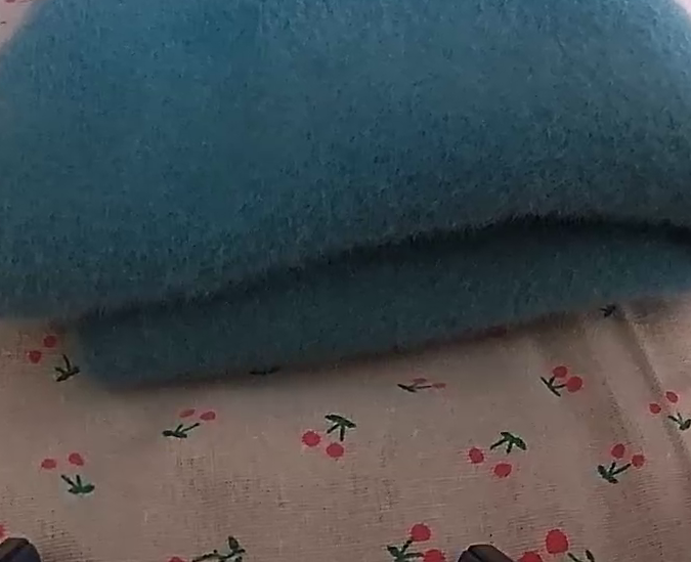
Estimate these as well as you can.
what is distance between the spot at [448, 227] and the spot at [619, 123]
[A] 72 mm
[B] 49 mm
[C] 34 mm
B
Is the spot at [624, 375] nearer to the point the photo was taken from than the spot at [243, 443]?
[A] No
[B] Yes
A
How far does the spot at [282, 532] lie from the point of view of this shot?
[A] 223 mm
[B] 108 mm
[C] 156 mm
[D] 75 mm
C
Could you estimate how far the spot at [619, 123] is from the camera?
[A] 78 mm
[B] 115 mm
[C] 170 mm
C
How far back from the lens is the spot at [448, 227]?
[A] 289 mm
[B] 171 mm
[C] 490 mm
B
